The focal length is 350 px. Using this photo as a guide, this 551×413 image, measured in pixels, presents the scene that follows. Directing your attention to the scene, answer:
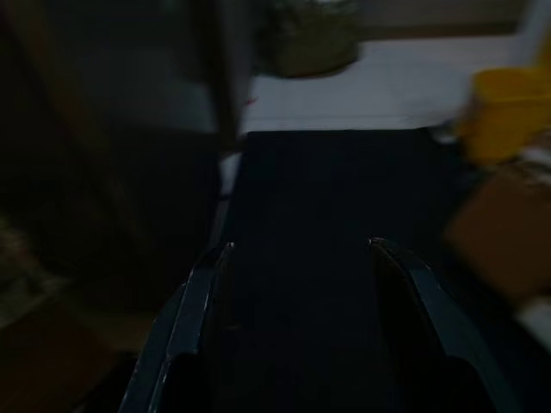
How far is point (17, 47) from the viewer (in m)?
0.429

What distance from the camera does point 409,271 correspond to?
86 millimetres

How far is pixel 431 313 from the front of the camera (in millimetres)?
74

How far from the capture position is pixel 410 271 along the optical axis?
86 mm

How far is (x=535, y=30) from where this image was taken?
1.100 metres

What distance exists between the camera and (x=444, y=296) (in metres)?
0.078

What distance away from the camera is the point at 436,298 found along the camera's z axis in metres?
0.078

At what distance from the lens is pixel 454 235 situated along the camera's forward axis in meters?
0.866
